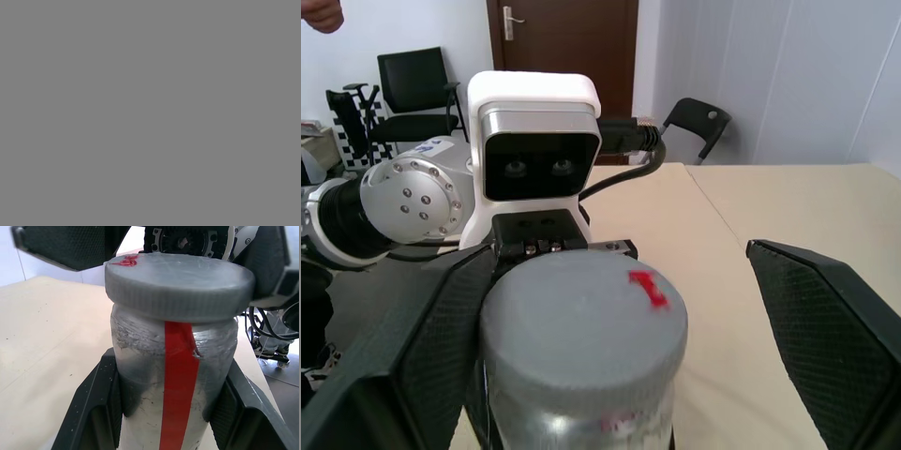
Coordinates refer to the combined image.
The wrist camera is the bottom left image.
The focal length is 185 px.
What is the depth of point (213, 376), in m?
0.060
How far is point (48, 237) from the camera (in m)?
0.068
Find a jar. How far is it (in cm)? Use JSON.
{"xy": [173, 366], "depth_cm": 5.7}
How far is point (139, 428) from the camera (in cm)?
7.4
